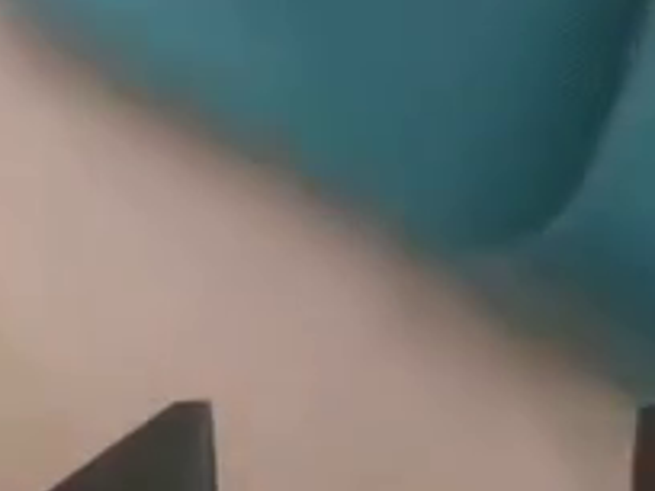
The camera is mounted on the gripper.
Estimate how far from the lens the spot at pixel (69, 46) is. A rough figure will do.
242 mm
depth from camera for the spot at pixel (653, 482)
A rough figure will do.
101 mm
Depth reading at the spot at pixel (499, 107)? A rough figure will do.
223 mm
Quick check: how far is the spot at pixel (94, 441) from the spot at pixel (547, 415)? A rough figure will do.
103 mm
depth from camera for the spot at pixel (341, 162)
A rough figure will do.
220 mm
Please report the distance between the lens and the spot at pixel (646, 251). A rough figure will do.
195 mm
So how far away from us is the spot at pixel (94, 441) in this picture? A rough figure will do.
225 mm
